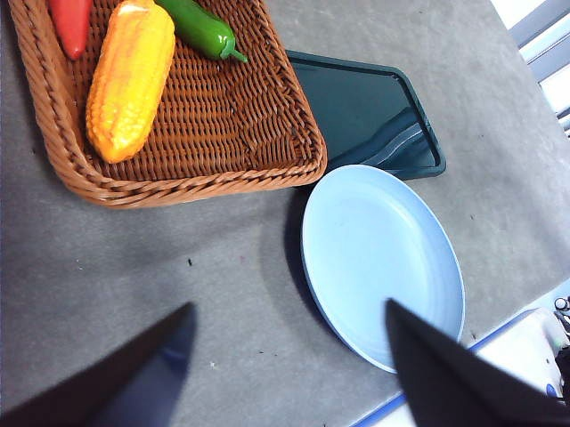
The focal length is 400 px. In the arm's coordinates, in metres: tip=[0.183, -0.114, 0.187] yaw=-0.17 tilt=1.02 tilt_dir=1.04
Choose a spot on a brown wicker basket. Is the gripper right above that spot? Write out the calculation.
Brown wicker basket: pixel (236, 131)
Spot straight below the gripper: (153, 392)
Offset right in the picture ~ 0.027 m
Offset up in the picture ~ 0.210 m
Picture right, in the arm's axes = (cos(yaw), sin(yaw)) = (cos(-0.17), sin(-0.17)) = (0.986, -0.169)
Picture up, in the arm's axes = (-sin(yaw), cos(yaw)) = (0.169, 0.986)
Move = offset right * picture right + offset up * picture up = 0.027 * (0.986, -0.169) + 0.210 * (0.169, 0.986) = (0.062, 0.202) m
New position = tip + move = (0.183, -0.114) + (0.062, 0.202) = (0.245, 0.088) m
Distance to move = sqrt(0.062**2 + 0.202**2) = 0.211 m
Lined up (within 0.02 m)? 0.211 >= 0.02, so no
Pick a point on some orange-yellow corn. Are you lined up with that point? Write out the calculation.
Orange-yellow corn: pixel (137, 51)
Spot straight below the gripper: (153, 392)
Offset right in the picture ~ -0.065 m
Offset up in the picture ~ 0.193 m
Picture right, in the arm's axes = (cos(yaw), sin(yaw)) = (cos(-0.17), sin(-0.17)) = (0.986, -0.169)
Picture up, in the arm's axes = (-sin(yaw), cos(yaw)) = (0.169, 0.986)
Move = offset right * picture right + offset up * picture up = -0.065 * (0.986, -0.169) + 0.193 * (0.169, 0.986) = (-0.031, 0.201) m
New position = tip + move = (0.183, -0.114) + (-0.031, 0.201) = (0.152, 0.087) m
Distance to move = sqrt((-0.031)**2 + 0.201**2) = 0.203 m
Lined up (within 0.02 m)? 0.203 >= 0.02, so no
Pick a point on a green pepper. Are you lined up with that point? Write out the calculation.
Green pepper: pixel (200, 28)
Spot straight below the gripper: (153, 392)
Offset right in the picture ~ -0.025 m (measured in the arm's xy plane; from this camera angle, the point appears right of the landing spot)
Offset up in the picture ~ 0.269 m
Picture right, in the arm's axes = (cos(yaw), sin(yaw)) = (cos(-0.17), sin(-0.17)) = (0.986, -0.169)
Picture up, in the arm's axes = (-sin(yaw), cos(yaw)) = (0.169, 0.986)
Move = offset right * picture right + offset up * picture up = -0.025 * (0.986, -0.169) + 0.269 * (0.169, 0.986) = (0.021, 0.269) m
New position = tip + move = (0.183, -0.114) + (0.021, 0.269) = (0.204, 0.155) m
Distance to move = sqrt(0.021**2 + 0.269**2) = 0.270 m
Lined up (within 0.02 m)? 0.270 >= 0.02, so no
